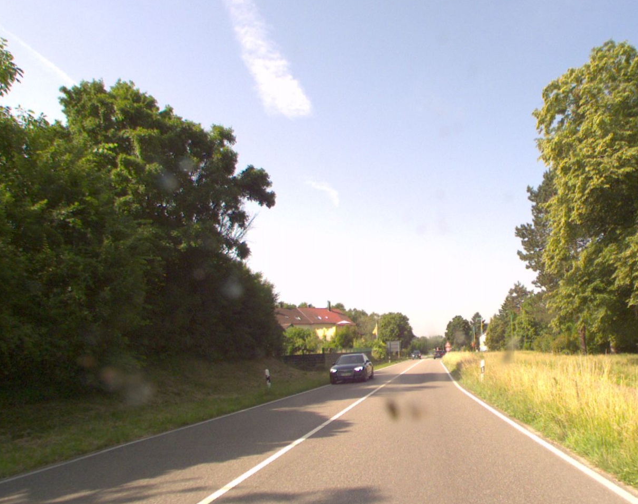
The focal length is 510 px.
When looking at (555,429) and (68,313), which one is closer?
(555,429)

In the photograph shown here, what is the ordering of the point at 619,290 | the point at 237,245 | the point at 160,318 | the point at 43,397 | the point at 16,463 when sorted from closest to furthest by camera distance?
the point at 16,463 → the point at 43,397 → the point at 160,318 → the point at 237,245 → the point at 619,290

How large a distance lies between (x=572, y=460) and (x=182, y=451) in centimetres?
604

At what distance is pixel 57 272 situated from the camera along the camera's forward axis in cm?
1487

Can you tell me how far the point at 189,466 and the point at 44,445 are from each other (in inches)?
191

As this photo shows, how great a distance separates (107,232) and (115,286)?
158 cm

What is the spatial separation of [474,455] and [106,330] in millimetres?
13061

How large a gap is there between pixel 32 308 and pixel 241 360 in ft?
52.5

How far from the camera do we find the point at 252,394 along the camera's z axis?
67.5 feet

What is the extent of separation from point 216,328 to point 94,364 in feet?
36.5

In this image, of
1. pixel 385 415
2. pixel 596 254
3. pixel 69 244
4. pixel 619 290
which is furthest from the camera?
pixel 596 254

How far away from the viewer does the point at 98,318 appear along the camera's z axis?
51.8 feet

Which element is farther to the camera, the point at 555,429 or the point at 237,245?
the point at 237,245

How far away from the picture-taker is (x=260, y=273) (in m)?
35.8

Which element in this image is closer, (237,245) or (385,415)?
(385,415)

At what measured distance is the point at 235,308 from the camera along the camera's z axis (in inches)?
1044

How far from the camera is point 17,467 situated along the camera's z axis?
8081 mm

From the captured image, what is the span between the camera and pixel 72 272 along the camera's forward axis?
15.0m

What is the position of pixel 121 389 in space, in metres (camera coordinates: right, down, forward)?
(-6.20, 4.44, 17.33)

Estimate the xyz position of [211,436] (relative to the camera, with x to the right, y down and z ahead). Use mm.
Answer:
(-2033, 3551, 10036)

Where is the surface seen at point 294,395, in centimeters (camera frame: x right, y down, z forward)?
(-82, 538, 1925)

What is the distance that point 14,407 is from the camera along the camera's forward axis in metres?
13.6

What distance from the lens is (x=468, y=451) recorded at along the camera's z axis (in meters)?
6.89
